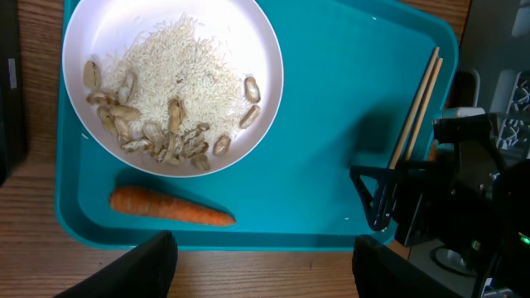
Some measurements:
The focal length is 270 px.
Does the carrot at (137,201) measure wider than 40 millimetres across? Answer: no
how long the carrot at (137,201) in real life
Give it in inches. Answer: ~4.4 inches
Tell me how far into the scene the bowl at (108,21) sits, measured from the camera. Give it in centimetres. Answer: ~22.2 centimetres
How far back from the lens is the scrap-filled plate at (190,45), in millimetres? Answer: ~244 millimetres
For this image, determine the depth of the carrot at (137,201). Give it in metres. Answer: ~0.248 metres
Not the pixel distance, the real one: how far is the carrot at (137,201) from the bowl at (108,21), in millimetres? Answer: ~157 millimetres
